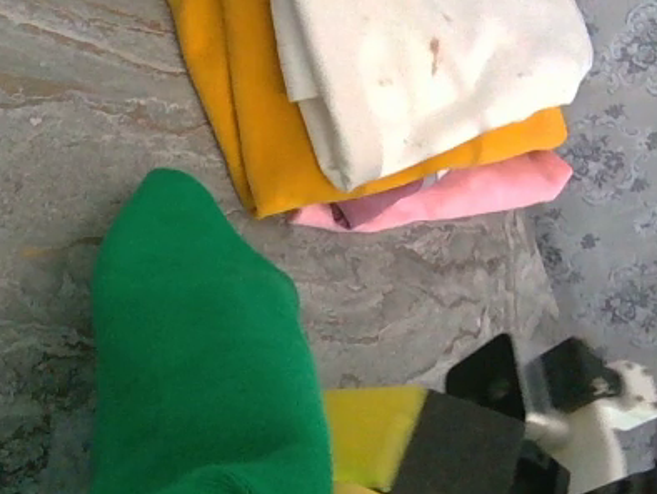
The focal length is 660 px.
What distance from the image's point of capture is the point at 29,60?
0.215m

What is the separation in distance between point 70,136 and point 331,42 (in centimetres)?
10.2

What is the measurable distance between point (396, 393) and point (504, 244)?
27.9 cm

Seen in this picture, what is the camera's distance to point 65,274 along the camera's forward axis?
20.7 centimetres

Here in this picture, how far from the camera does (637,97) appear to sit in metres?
0.462

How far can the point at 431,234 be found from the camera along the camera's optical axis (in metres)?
0.371

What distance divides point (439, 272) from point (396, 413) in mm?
208

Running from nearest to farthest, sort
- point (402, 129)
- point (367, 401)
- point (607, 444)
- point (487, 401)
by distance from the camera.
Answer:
point (367, 401) < point (607, 444) < point (487, 401) < point (402, 129)

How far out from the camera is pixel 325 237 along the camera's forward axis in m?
0.305

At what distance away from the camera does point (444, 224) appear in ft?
1.256

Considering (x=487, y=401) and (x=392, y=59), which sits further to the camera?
(x=392, y=59)

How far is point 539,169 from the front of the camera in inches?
15.87

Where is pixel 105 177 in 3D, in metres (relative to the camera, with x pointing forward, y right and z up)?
(0.227, -0.078, 0.024)

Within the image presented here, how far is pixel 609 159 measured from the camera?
1.585ft

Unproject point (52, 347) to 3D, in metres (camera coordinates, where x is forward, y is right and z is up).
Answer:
(0.198, -0.086, -0.031)

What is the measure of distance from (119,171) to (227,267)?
91mm

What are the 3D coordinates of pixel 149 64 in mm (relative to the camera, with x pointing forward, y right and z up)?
(252, -69, 70)

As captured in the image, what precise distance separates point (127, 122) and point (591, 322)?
412 mm

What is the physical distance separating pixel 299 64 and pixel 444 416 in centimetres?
14.7

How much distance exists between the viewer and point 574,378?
0.224 meters

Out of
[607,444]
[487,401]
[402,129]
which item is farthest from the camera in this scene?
[402,129]

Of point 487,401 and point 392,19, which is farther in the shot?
point 392,19

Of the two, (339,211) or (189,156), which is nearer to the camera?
(189,156)
